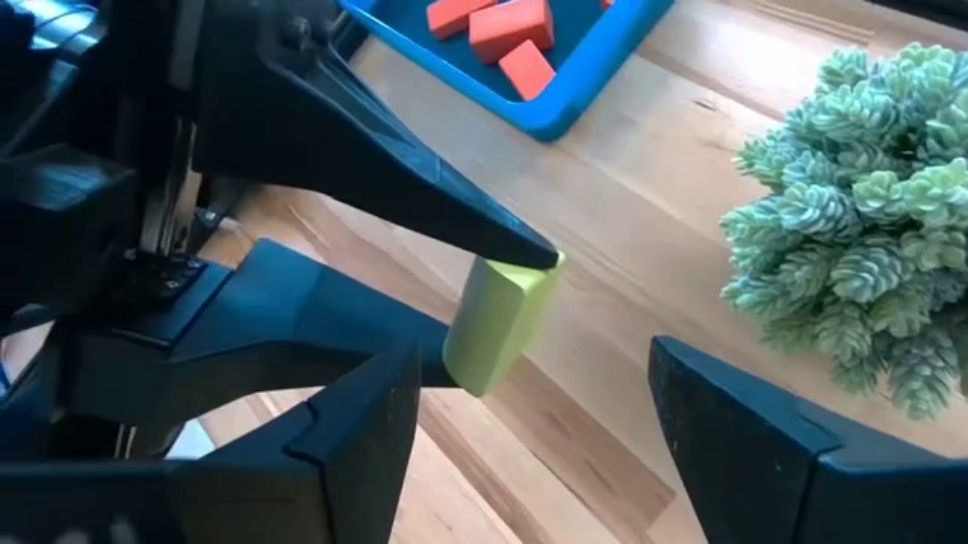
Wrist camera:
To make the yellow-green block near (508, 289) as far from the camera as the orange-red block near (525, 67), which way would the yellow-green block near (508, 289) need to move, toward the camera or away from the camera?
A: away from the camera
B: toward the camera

A

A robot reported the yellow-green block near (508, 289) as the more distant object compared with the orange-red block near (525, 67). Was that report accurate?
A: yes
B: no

B

